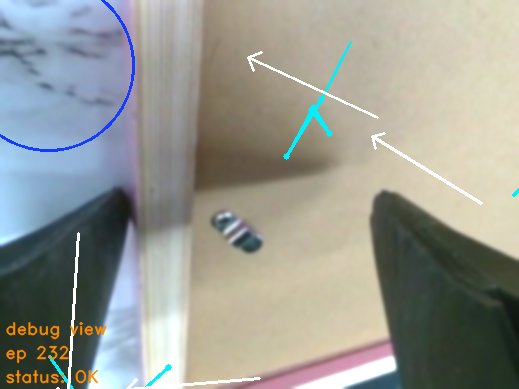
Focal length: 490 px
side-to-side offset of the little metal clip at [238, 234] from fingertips left by 0.6cm
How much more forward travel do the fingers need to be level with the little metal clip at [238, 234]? 0.7cm
